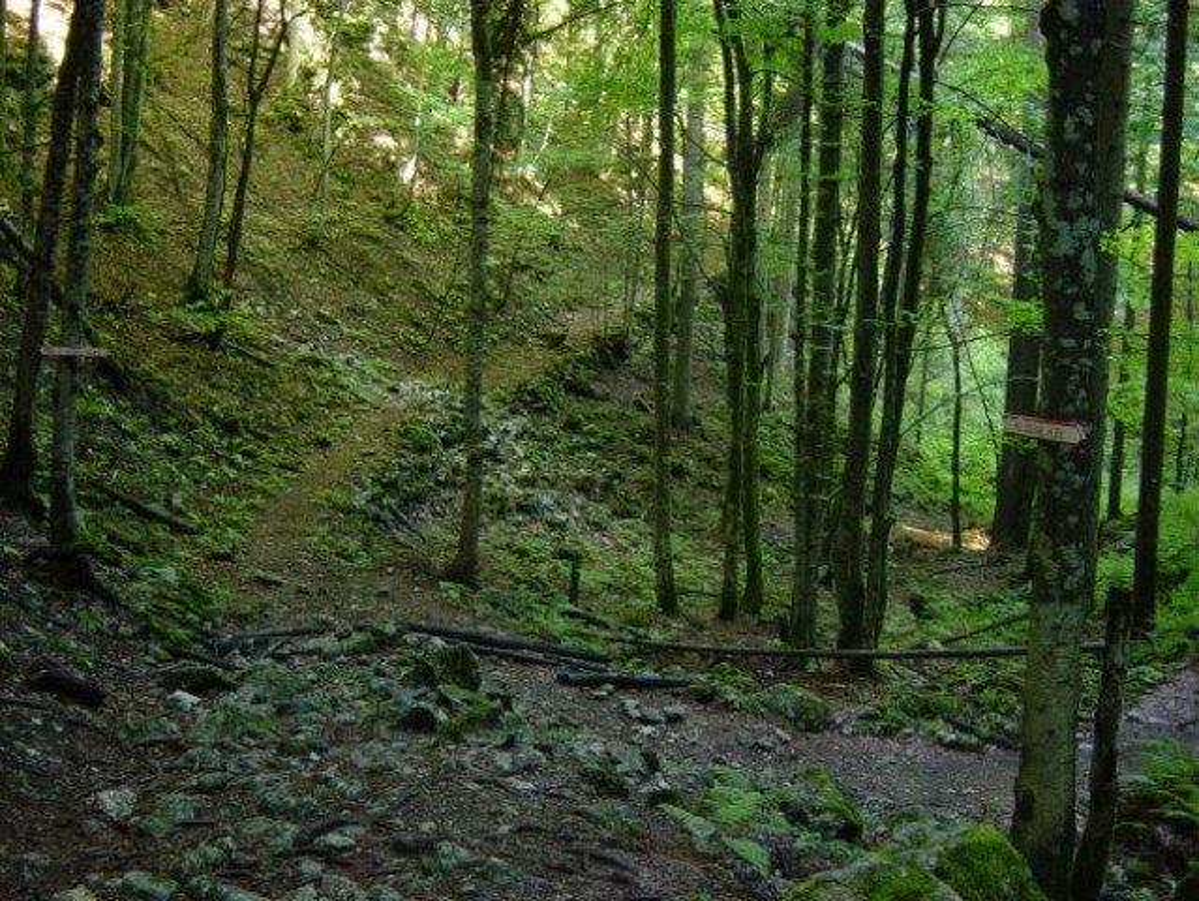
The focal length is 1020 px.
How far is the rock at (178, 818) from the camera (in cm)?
456.2
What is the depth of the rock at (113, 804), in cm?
458.6
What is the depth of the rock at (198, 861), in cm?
417.8
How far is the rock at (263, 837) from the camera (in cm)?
450.0
